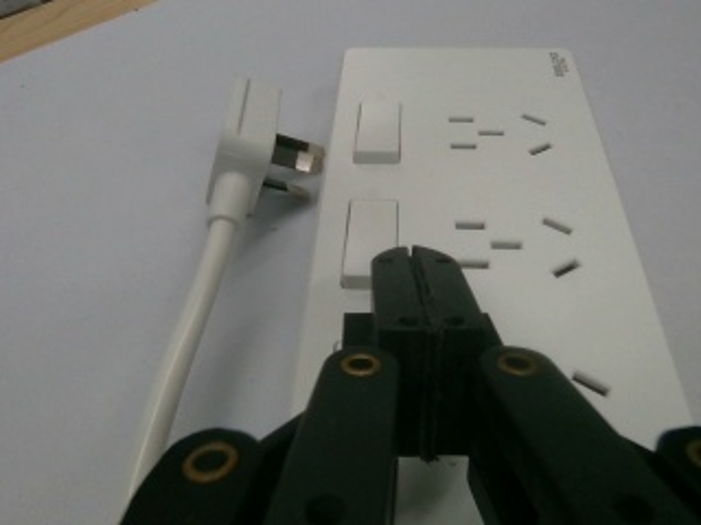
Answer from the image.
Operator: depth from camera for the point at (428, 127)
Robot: 6 in
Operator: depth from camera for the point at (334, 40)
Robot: 9 in
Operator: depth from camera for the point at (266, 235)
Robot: 6 in
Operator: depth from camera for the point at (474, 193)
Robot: 5 in
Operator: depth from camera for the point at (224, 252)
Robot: 5 in
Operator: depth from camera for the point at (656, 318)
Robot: 4 in
